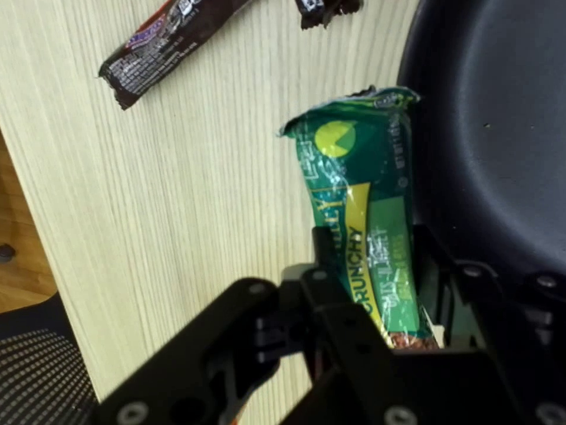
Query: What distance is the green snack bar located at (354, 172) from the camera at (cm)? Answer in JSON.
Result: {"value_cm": 14.4}
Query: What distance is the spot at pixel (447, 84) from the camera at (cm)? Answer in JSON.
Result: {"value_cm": 22.7}
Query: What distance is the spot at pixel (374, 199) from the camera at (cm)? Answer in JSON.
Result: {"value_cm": 14.7}
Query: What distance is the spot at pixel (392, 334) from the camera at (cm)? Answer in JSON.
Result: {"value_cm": 15.8}
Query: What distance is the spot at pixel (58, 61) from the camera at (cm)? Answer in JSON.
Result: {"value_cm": 31.1}
